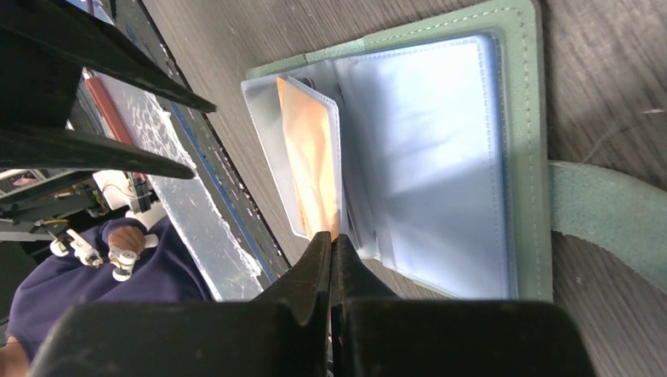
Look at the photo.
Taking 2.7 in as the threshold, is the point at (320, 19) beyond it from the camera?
Yes.
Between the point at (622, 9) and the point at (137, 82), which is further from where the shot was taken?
The point at (137, 82).
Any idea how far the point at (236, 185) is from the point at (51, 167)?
7.1 in.
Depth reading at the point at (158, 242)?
45.3 in.
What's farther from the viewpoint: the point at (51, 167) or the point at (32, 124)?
The point at (32, 124).
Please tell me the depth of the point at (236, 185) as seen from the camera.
13.2 in.
